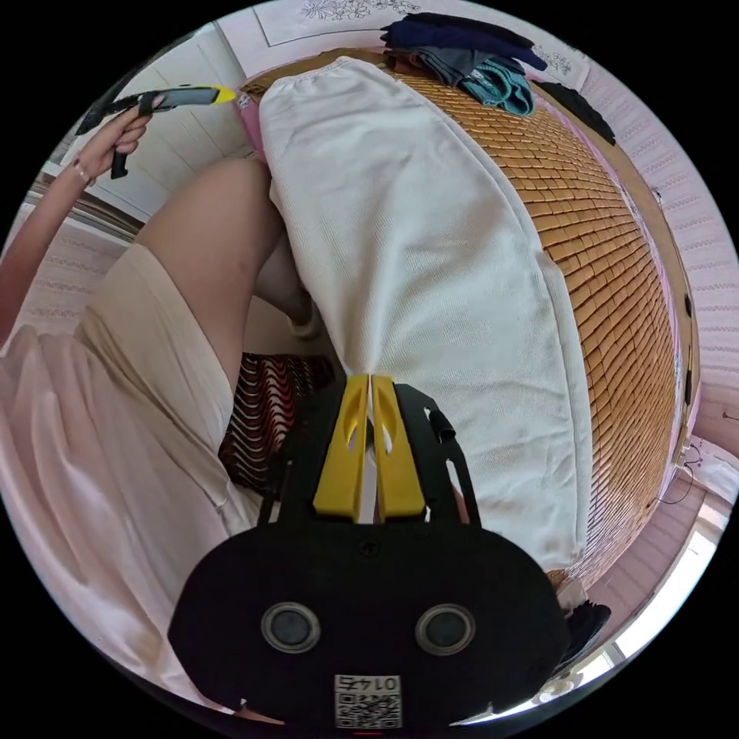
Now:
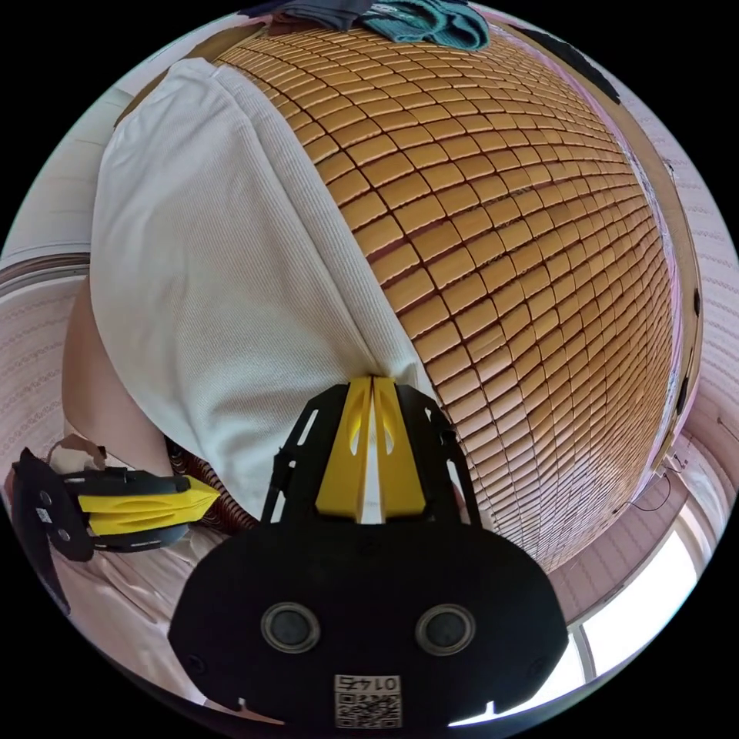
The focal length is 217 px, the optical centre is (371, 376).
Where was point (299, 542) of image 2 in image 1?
on the gripper
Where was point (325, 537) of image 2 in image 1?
on the gripper
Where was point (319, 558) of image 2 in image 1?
on the gripper
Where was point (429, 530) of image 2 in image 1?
on the gripper
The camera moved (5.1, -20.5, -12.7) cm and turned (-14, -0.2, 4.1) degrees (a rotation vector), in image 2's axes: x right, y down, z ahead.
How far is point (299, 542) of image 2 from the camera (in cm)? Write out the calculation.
Same point in image 1: it moves with the camera, so can't triangulate
Estimated depth ≈ 4.4 cm
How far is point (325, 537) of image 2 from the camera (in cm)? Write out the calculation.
Same point in image 1: it moves with the camera, so can't triangulate
Estimated depth ≈ 4.6 cm
